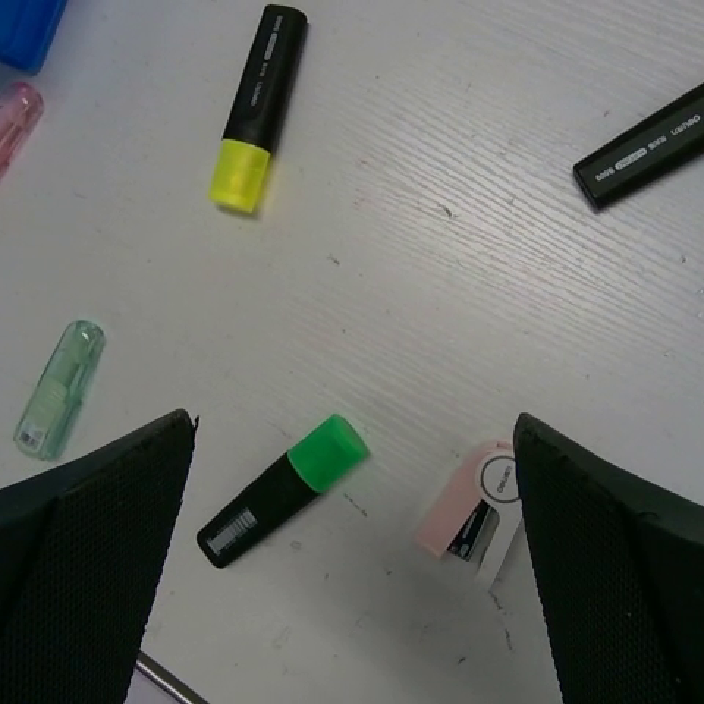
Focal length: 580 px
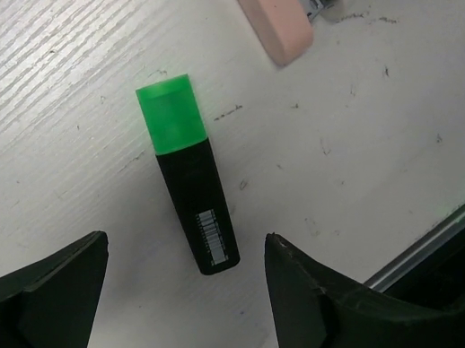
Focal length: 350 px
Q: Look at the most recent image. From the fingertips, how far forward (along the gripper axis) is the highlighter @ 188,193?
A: That'd be 1.3 inches.
